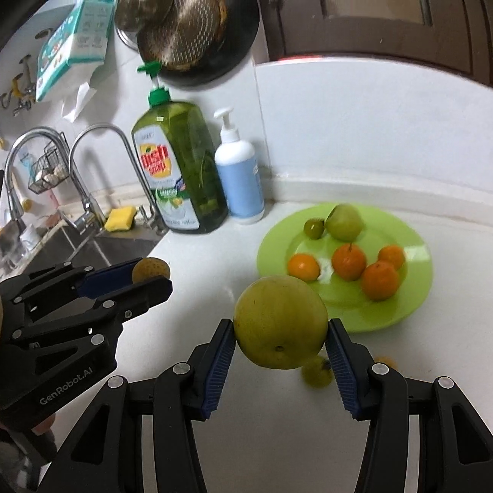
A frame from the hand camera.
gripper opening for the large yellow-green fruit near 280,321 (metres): 0.046
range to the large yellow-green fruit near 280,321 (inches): 4.0
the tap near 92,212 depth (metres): 0.473
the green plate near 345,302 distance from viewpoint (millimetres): 246
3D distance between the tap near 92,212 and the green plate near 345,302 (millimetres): 647
